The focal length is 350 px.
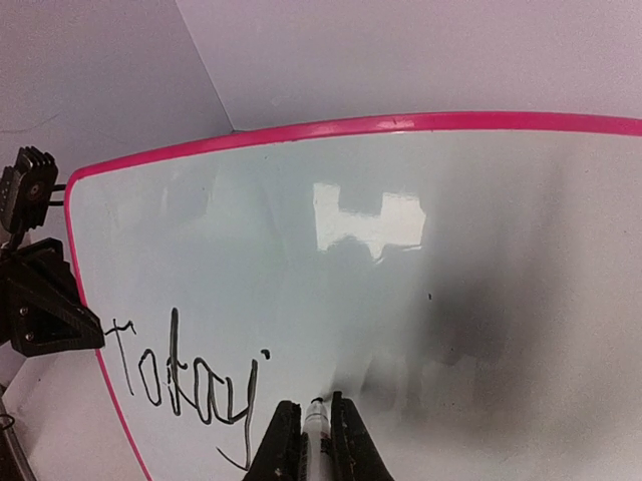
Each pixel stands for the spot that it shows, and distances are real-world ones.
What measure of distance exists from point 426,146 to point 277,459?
94 mm

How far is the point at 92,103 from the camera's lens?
0.482 metres

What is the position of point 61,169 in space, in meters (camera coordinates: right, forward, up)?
(-0.426, 0.467, 0.121)

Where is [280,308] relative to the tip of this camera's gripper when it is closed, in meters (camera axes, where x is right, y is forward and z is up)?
(-0.015, 0.037, 0.026)

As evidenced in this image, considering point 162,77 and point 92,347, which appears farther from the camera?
point 162,77

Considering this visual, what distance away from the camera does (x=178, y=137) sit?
0.655 m

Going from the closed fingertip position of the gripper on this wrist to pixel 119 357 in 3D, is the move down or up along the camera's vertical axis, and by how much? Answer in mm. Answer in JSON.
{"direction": "down", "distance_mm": 21}

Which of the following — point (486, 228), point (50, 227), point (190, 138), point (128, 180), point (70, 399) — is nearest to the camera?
point (486, 228)

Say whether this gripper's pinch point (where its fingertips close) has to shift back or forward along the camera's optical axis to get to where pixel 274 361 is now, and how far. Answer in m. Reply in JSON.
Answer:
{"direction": "forward", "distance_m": 0.044}

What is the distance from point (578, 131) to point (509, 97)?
1.286ft

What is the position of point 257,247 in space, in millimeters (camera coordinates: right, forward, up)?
(-22, 129, -2)

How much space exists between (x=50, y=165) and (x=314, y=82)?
0.472m

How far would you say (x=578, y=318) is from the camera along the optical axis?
0.091 m

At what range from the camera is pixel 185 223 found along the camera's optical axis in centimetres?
14.0

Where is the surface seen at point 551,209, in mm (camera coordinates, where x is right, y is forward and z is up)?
(73, 89, 10)

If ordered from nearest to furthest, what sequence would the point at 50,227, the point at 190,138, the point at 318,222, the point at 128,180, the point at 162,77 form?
1. the point at 318,222
2. the point at 128,180
3. the point at 50,227
4. the point at 162,77
5. the point at 190,138

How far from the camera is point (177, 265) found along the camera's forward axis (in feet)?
0.482

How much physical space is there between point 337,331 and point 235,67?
64.0 centimetres

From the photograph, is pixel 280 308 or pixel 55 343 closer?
pixel 280 308

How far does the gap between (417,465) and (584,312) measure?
0.093m

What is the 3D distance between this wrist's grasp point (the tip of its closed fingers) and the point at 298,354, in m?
0.040

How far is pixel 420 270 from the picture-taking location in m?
0.109

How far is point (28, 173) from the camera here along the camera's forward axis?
0.156 m

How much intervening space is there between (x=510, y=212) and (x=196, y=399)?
169mm

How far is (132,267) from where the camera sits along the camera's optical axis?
16.0cm

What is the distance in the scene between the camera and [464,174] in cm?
9.7

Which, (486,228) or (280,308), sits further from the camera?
(280,308)
